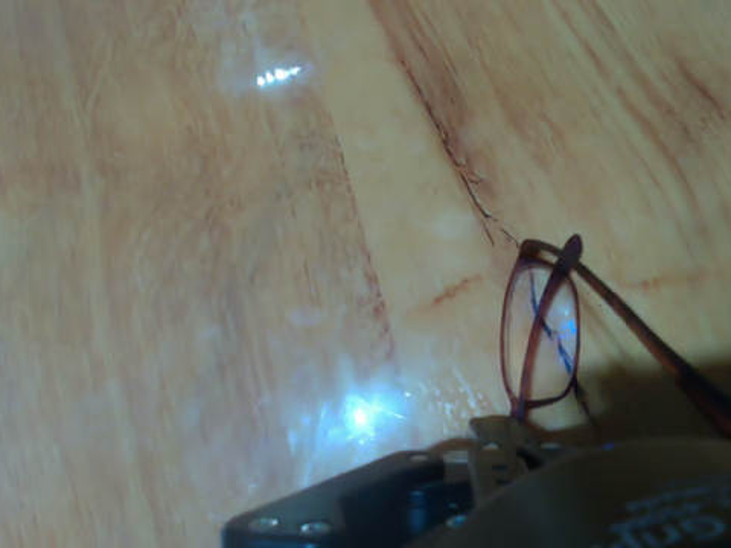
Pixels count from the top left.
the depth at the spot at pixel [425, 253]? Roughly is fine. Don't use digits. twenty-six centimetres
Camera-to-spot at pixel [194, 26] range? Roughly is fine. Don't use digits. twenty-nine centimetres
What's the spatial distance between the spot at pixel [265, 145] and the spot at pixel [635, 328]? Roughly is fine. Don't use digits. sixteen centimetres
